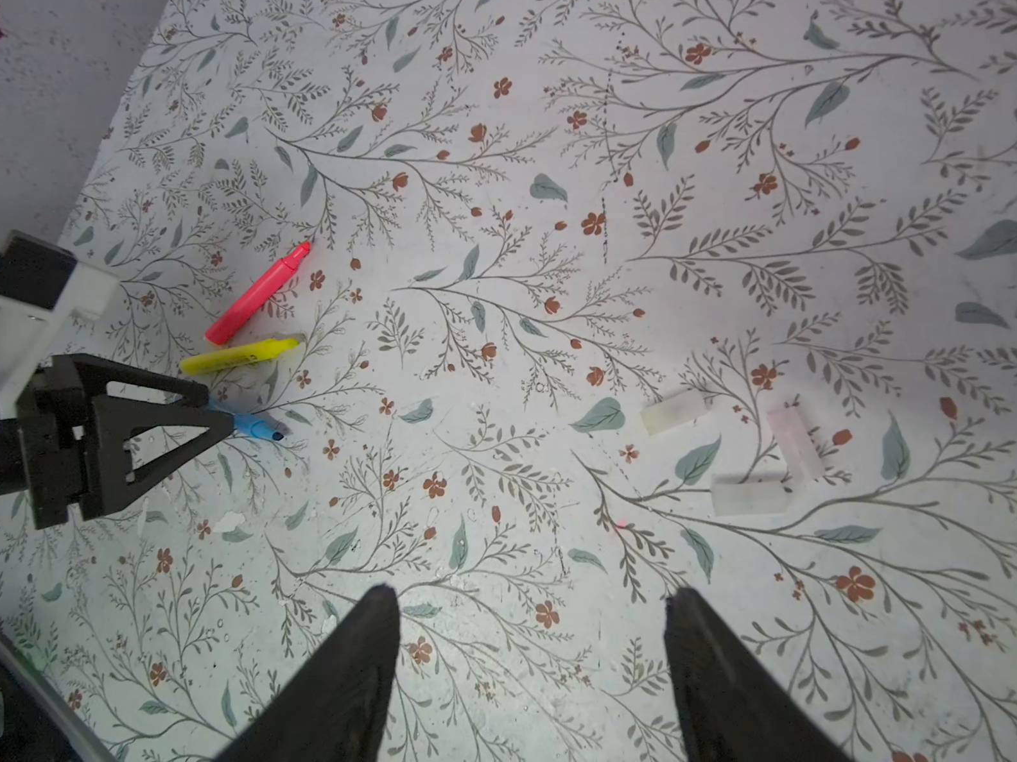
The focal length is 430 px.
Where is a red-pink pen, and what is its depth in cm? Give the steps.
Position in the image: (282, 271)
Endpoints: (210, 341), (309, 244)
Span in pixels = sqrt((309 - 210)**2 + (341 - 244)**2) = 139 px
True span ~ 11.8 cm
Depth = focal length * true span / span in pixels = 430 * 11.8 / 139 = 36.5 cm
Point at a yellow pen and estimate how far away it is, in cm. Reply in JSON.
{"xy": [261, 351], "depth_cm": 35.4}
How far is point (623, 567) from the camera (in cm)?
25.0
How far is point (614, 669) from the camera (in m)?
0.241
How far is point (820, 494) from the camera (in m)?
0.228
